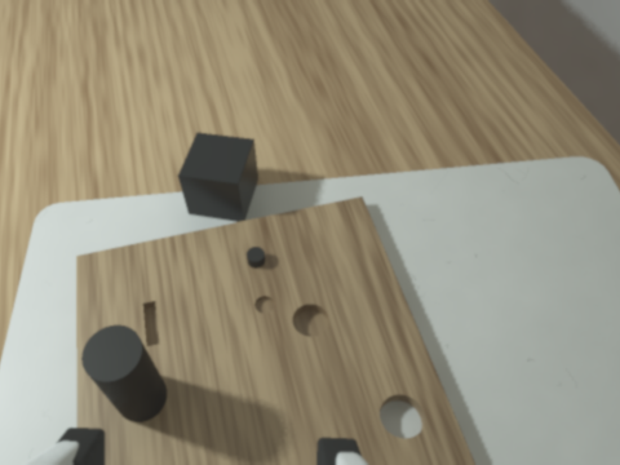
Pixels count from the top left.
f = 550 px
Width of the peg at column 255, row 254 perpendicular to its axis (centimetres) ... 1.1 centimetres
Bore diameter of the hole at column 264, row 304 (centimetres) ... 1.1 centimetres
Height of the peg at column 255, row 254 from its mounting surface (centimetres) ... 0.7 centimetres
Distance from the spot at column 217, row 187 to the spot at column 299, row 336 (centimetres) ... 10.1 centimetres
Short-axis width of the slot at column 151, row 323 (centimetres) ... 0.7 centimetres
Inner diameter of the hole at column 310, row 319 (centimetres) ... 2.0 centimetres
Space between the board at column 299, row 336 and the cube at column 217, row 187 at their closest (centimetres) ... 0.5 centimetres
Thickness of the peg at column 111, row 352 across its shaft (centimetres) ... 2.6 centimetres
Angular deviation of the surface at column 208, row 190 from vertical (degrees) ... 0°
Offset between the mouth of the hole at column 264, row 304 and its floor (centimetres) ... 0.3 centimetres
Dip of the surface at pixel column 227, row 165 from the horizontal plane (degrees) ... 0°
